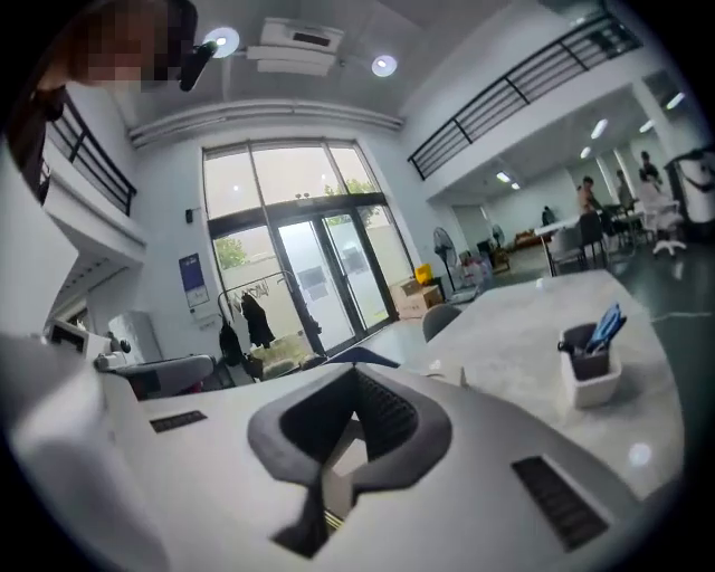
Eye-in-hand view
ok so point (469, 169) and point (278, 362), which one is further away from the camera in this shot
Point (469, 169).
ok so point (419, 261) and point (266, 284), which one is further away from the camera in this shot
Point (419, 261).
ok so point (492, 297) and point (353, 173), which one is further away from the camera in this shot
Point (353, 173).
